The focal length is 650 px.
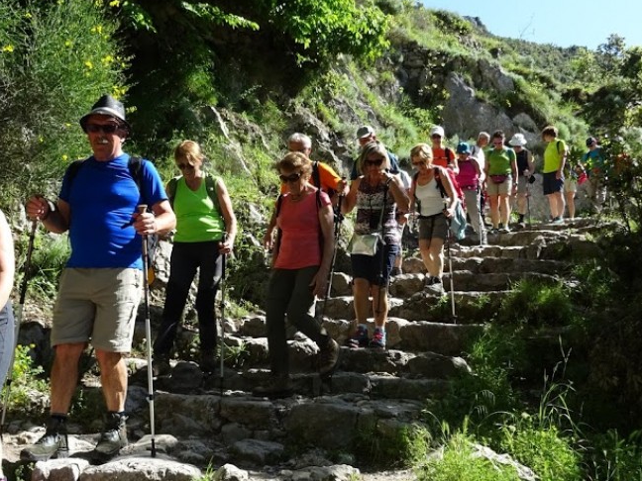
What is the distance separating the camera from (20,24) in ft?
27.0

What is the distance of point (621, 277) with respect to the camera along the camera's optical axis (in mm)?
6625

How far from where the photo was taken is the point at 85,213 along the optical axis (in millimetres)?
4418

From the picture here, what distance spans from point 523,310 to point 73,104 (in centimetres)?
591

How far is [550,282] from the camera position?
8147 millimetres

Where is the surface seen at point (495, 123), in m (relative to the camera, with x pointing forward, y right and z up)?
(23.19, 6.20, 4.17)

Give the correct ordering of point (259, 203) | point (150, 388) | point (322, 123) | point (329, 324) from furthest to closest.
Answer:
point (322, 123) > point (259, 203) > point (329, 324) > point (150, 388)

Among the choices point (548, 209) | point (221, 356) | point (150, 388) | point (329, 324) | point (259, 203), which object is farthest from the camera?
point (548, 209)

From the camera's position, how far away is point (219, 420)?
5509 mm

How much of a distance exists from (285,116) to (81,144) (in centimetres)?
692

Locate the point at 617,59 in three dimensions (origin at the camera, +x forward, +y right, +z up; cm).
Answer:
(3200, 1451, 884)

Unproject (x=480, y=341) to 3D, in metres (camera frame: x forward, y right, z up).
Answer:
(6.56, 1.60, -1.02)

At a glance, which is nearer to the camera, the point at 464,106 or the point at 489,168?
the point at 489,168

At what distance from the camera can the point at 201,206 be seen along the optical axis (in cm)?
629

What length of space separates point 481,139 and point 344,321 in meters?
6.36

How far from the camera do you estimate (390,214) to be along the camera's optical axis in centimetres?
712

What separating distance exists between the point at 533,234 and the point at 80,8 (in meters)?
7.87

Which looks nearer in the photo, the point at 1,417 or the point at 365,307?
the point at 1,417

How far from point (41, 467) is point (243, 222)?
6.42 metres

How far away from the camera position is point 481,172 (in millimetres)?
11577

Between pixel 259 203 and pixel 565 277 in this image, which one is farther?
pixel 259 203

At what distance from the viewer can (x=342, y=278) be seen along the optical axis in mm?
9534

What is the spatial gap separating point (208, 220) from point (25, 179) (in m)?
2.86
